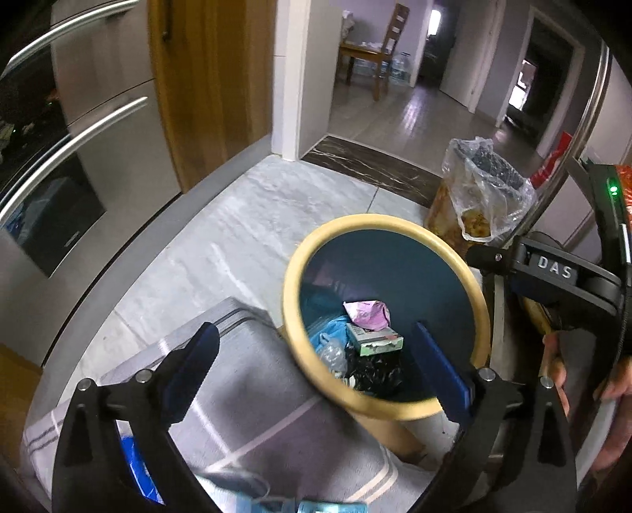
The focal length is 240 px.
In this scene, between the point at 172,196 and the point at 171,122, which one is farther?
the point at 172,196

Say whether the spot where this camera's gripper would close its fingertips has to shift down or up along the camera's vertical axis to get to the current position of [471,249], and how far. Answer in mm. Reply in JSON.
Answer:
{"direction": "up", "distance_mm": 42}

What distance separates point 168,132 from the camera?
16.44 inches

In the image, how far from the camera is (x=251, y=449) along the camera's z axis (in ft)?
0.58

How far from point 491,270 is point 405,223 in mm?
200

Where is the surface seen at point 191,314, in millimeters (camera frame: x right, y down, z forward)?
(-270, 123, 485)

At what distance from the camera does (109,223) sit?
0.37 meters

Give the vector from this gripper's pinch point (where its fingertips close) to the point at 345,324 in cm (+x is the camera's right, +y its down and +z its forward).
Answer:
(6.5, 9.6, 33.7)

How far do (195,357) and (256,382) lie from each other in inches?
6.27

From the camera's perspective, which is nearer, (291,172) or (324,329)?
(324,329)

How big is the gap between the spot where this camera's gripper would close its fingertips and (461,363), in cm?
8.1

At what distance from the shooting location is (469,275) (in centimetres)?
28.4

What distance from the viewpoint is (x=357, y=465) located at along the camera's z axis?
0.17 meters

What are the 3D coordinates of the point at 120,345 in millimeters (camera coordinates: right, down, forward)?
(-449, 201, 409)

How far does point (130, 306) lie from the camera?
0.47 meters

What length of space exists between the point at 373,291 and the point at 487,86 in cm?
337.1

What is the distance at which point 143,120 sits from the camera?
341mm

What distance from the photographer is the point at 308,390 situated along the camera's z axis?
0.724ft

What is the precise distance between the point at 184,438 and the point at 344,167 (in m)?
0.90

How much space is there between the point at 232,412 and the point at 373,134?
1.26 meters

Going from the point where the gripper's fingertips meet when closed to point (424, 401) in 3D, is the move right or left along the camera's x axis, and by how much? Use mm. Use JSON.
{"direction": "right", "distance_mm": 103}

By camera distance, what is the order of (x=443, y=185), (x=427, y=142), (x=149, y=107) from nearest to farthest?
1. (x=149, y=107)
2. (x=443, y=185)
3. (x=427, y=142)

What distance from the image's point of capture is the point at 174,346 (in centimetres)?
22.6

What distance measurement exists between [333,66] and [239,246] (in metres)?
0.79

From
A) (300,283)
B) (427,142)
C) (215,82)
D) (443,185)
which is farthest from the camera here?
(427,142)

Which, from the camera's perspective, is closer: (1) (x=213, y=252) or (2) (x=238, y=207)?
(1) (x=213, y=252)

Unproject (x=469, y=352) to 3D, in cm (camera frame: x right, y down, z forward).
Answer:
(18.5, 11.2, 23.0)
